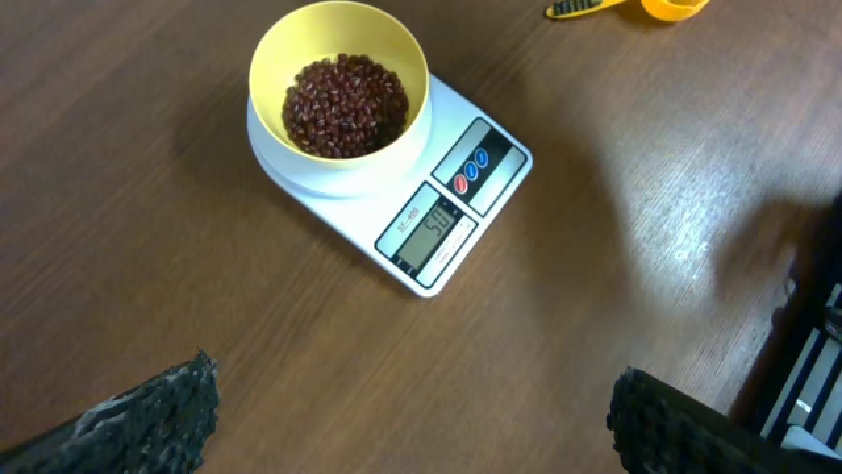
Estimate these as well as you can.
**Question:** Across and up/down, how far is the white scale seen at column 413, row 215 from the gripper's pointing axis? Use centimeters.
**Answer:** left by 0.6; down by 6.0

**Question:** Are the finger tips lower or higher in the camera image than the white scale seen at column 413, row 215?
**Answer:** lower

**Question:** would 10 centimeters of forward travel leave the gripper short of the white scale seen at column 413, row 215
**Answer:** yep

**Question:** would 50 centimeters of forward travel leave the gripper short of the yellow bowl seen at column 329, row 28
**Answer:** nope

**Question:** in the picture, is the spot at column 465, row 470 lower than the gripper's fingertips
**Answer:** yep

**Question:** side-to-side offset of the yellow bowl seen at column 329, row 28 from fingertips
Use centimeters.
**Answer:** left by 6.8

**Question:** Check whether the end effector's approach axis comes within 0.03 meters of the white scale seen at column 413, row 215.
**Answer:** nope

